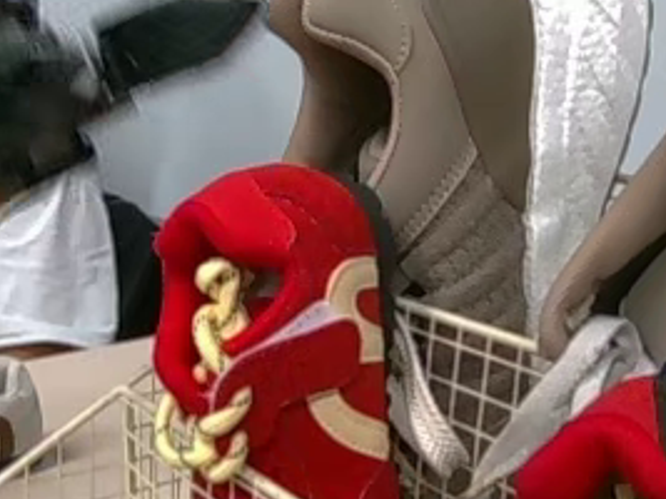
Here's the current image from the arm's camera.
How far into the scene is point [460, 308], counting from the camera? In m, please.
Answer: about 0.316m
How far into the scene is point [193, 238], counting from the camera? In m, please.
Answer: about 0.284m
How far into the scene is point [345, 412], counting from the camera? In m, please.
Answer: about 0.281m
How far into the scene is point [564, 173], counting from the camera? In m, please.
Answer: about 0.325m
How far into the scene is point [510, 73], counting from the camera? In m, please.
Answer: about 0.315m
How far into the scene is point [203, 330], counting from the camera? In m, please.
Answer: about 0.277m
